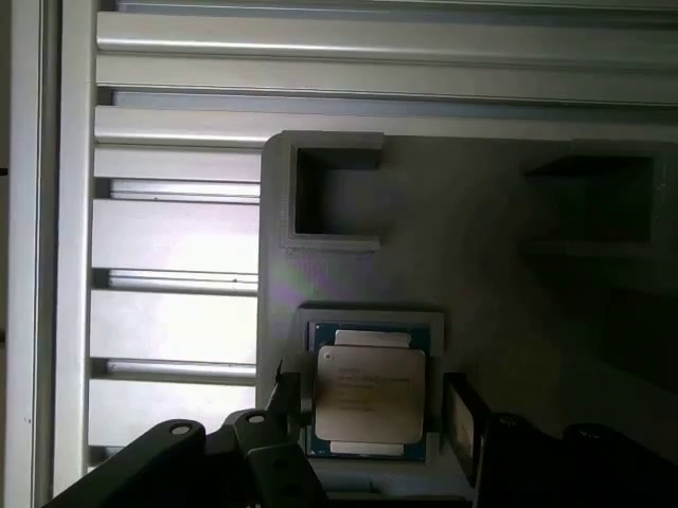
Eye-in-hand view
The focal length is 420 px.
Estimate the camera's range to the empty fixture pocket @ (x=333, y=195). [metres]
0.173 m

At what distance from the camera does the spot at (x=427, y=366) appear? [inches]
6.5 in

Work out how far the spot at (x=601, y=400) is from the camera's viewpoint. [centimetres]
17.5 cm

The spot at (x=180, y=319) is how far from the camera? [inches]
7.2 in

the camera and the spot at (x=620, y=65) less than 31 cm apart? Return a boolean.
true

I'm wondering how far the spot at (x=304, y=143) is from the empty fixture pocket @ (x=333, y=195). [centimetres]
3.9 cm

